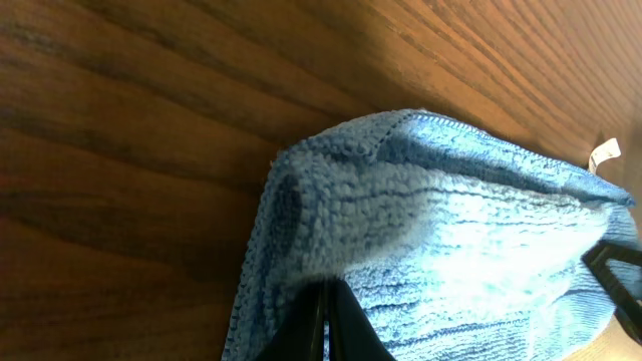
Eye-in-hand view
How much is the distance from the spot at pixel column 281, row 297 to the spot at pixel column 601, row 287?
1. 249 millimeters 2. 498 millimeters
1
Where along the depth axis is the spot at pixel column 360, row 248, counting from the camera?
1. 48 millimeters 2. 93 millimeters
2
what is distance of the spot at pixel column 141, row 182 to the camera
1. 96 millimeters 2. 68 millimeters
2
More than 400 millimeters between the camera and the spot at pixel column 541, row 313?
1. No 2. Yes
1
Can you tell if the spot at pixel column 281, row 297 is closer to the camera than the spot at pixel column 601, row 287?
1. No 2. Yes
2
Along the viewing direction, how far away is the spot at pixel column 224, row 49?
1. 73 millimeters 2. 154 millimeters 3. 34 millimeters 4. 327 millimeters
1
